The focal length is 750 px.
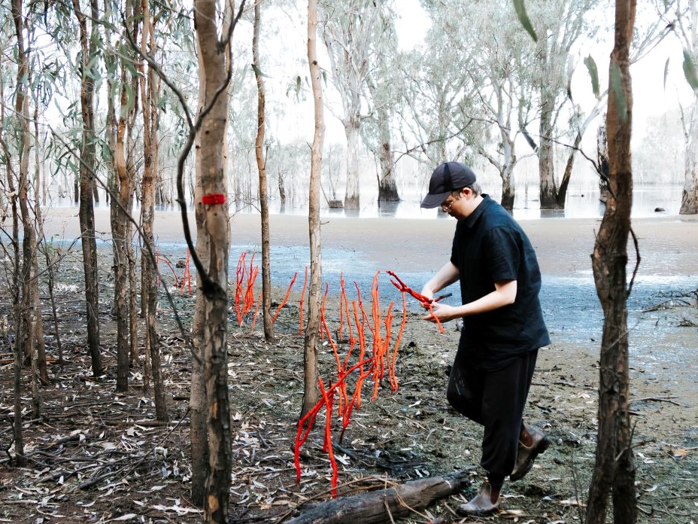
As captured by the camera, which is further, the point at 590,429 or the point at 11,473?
the point at 590,429

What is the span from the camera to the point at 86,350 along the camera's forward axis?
6641mm

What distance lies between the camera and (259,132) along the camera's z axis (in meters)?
6.83

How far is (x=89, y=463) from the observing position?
414cm

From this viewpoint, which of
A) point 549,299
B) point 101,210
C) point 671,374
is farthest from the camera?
point 101,210

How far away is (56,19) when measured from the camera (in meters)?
5.80

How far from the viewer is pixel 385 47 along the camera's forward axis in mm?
33502

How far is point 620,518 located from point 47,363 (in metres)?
5.18

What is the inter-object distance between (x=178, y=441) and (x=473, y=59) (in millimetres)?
27705

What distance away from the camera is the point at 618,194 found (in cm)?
195

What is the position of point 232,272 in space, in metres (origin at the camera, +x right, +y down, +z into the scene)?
(-2.00, 0.19, 12.91)

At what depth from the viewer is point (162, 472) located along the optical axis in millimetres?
4056

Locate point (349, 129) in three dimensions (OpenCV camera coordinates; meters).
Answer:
(0.02, -6.10, 34.88)

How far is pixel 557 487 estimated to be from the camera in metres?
4.05

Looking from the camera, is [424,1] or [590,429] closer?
[590,429]

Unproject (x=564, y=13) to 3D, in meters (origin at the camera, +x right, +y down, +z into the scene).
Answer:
(8.29, -9.53, 28.98)

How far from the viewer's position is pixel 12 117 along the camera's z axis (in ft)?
19.9

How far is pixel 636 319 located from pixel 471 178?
5989 millimetres

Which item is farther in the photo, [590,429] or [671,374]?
[671,374]

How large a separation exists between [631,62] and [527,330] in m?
1.93

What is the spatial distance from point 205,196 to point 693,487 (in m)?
3.27

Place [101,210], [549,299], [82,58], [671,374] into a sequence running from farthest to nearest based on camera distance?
[101,210], [549,299], [671,374], [82,58]

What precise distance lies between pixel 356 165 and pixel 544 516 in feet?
102
